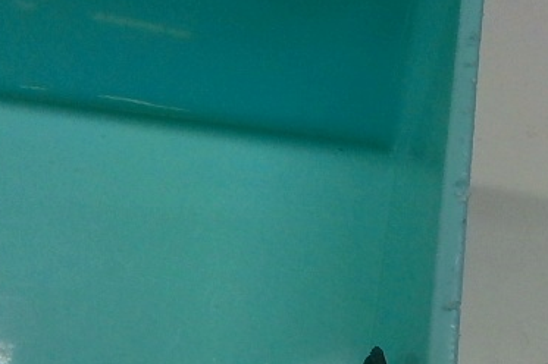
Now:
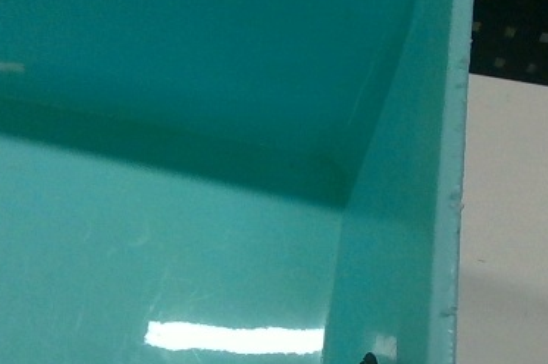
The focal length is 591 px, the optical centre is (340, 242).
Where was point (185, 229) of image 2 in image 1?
[274, 214]
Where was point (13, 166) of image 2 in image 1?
[109, 157]
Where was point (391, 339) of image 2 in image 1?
moved
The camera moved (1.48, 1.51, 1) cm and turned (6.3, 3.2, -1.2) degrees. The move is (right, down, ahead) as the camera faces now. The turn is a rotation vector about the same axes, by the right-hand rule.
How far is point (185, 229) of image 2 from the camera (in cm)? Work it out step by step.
Same point in image 1: (274, 214)
Lens distortion: small
Corrected for the turn = (274, 214) rotated by (-6.3, -3.2, 1.2) degrees = (240, 277)
Shift in x = 240 − 185 = 55 px
Pixels from centre = 240 − 340 = -100 px
Depth = (focal length × move right − pixels from centre × move ahead) / shift = (591 × 1.48 − (-100) × 1) / 55 = (874.68 − (-100)) / 55 = 974.68 / 55 = 17.7 cm
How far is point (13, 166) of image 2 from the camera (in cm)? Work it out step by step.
Same point in image 1: (109, 157)
Lens distortion: small
Corrected for the turn = (109, 157) rotated by (-6.3, -3.2, 1.2) degrees = (74, 216)
Shift in x = 74 − 13 = 61 px
Pixels from centre = 74 − 340 = -266 px
Depth = (focal length × move right − pixels from centre × move ahead) / shift = (591 × 1.48 − (-266) × 1) / 61 = (874.68 − (-266)) / 61 = 1140.68 / 61 = 18.7 cm
